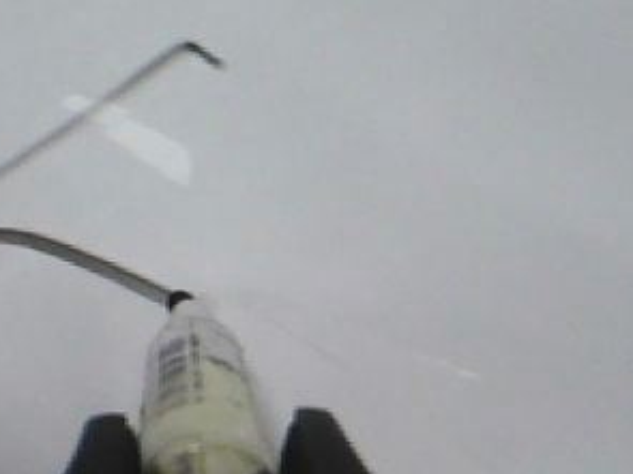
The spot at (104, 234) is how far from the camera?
Its depth is about 7.6 in.
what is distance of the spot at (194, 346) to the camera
Roughly 7.0 in.
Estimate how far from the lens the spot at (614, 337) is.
Estimated at 6.6 in.
